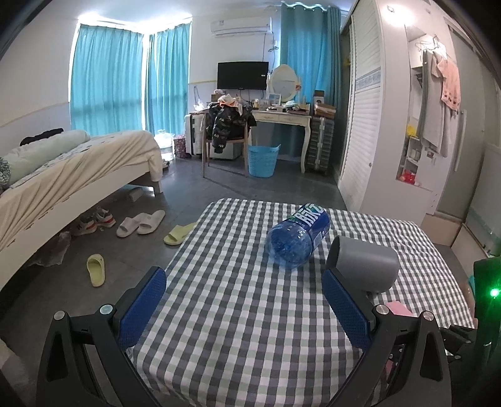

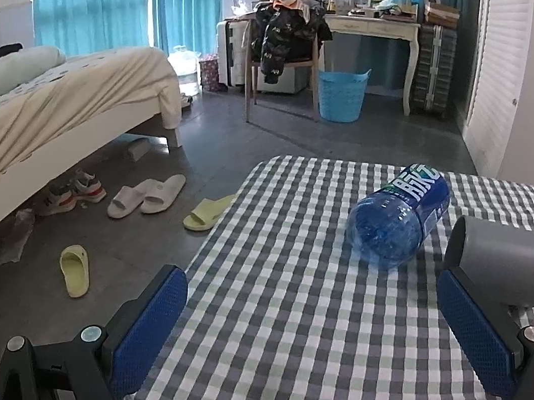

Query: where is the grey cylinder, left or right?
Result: Right.
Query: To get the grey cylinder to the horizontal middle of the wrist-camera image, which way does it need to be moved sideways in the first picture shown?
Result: Left.
